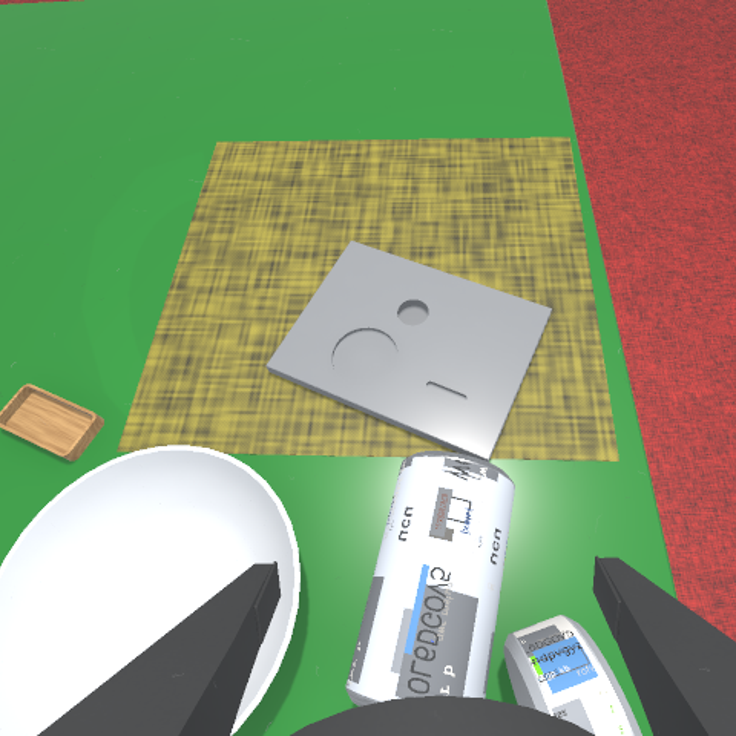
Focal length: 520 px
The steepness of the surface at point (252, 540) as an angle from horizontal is 33 deg.
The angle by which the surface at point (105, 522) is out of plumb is 52 deg.
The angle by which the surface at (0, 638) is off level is 56 deg.
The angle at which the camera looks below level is 60 deg.
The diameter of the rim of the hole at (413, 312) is 2.3 cm.
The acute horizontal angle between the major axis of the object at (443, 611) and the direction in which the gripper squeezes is 77 deg.
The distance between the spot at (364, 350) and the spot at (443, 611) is 19.1 cm.
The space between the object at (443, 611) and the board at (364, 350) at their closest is 1.8 cm.
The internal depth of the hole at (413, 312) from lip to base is 0.8 cm.
